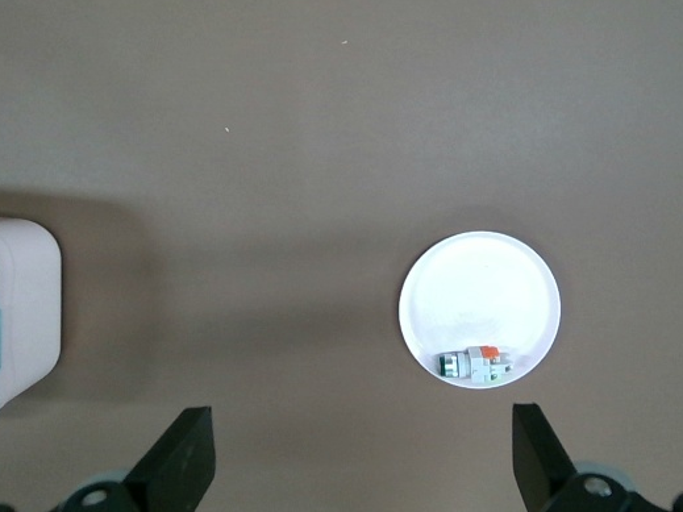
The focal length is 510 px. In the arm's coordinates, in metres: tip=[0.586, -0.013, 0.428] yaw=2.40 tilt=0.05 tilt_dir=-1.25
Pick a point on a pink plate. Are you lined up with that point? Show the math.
Pink plate: at (479, 282)
Going straight down, the gripper lands at: (401, 247)
Error right in the image ≈ 0.090 m
Error up in the image ≈ -0.041 m
Image right, in the arm's axes = (cos(yaw), sin(yaw)) = (cos(2.40), sin(2.40)) = (-0.737, 0.675)
Image up, in the arm's axes = (-sin(yaw), cos(yaw)) = (-0.675, -0.737)
Move = error right * image right + error up * image up = 0.090 * (-0.737, 0.675) + (-0.041) * (-0.675, -0.737) = (-0.039, 0.091) m
Target = tip + move = (0.586, -0.013) + (-0.039, 0.091) = (0.547, 0.078) m
Length of the move = sqrt((-0.039)^2 + 0.091^2) = 0.099 m
Lined up (within 0.02 m)? 0.099 >= 0.02, so no
